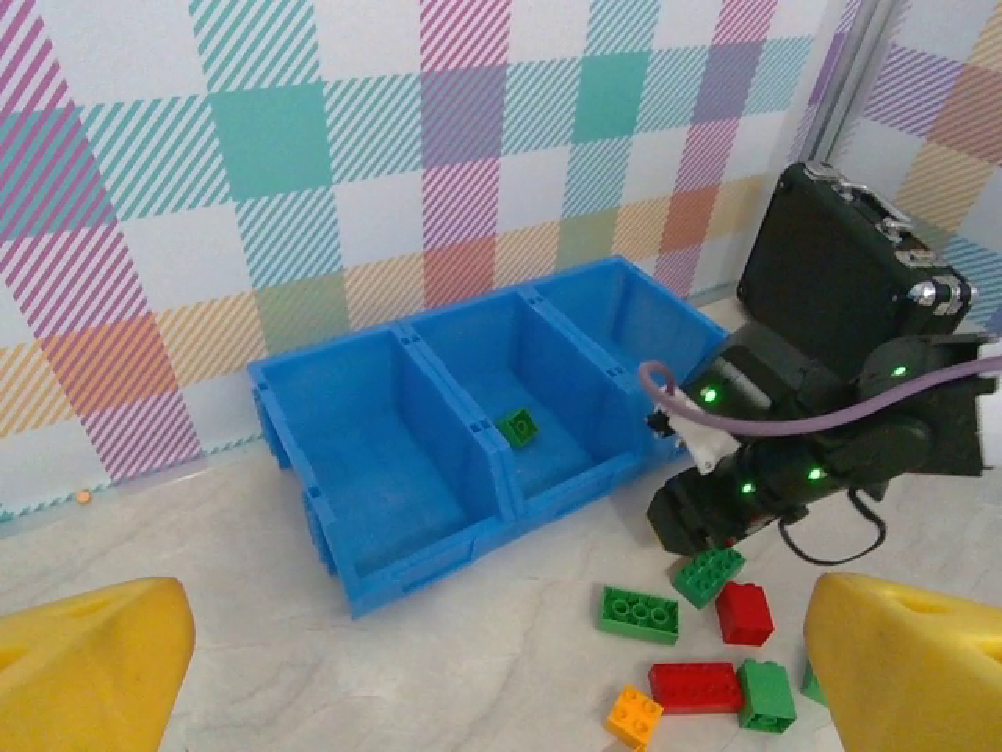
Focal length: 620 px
Query: How wide is the green brick at (631, 614), so I know how far to open the claw in centimeters? Round it.
Result: Roughly 4 centimeters
Query: How wide should I open the fingers to get around the blue plastic three-part bin at (384, 414) in centimeters? Round it.
Result: Roughly 24 centimeters
Query: What's the depth to the blue plastic three-part bin at (384, 414) in centimeters? Round it.
Result: Roughly 68 centimeters
Query: Looking at this picture, how long is the green brick at (631, 614) in centimeters? Round it.
Result: Roughly 6 centimeters
Query: Measure how far the green brick at (631, 614) and the blue plastic three-part bin at (384, 414) are from each other. Report lengths in centimeters. Round it.
Result: Roughly 33 centimeters
